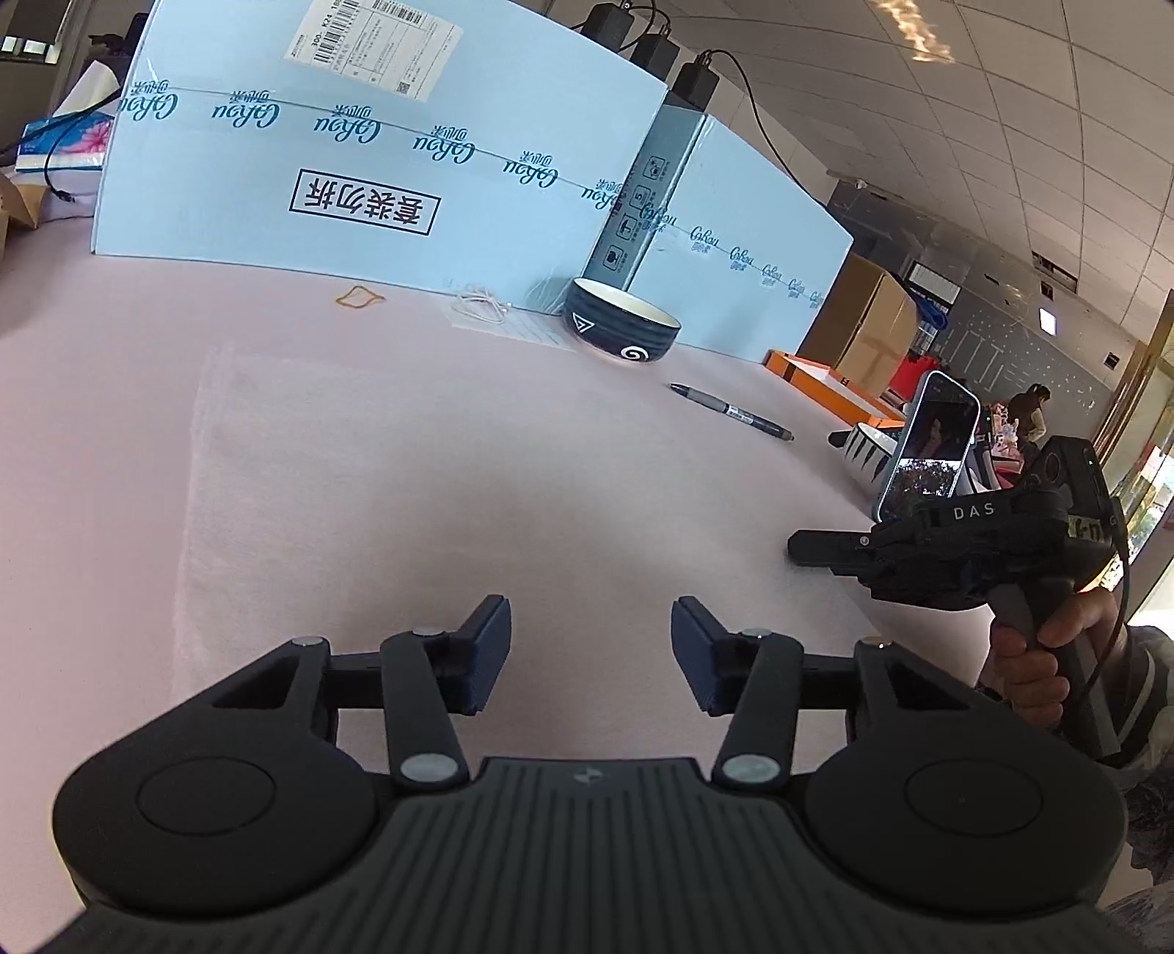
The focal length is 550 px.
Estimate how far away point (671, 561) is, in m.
0.251
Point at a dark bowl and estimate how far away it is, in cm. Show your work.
Pixel: (605, 316)
Edges: (566, 297), (668, 348)
Apparent span = √((668 - 566)² + (348 - 297)²) = 114 px
Real span ≈ 10.4 cm
Depth = focal length · real span / apparent span = 550 · 10.4 / 114 = 50.2 cm
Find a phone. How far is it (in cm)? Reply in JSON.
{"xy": [935, 439], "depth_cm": 42.3}
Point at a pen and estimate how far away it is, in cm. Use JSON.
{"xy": [711, 402], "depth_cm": 49.7}
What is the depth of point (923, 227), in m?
4.907
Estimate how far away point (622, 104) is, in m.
0.438
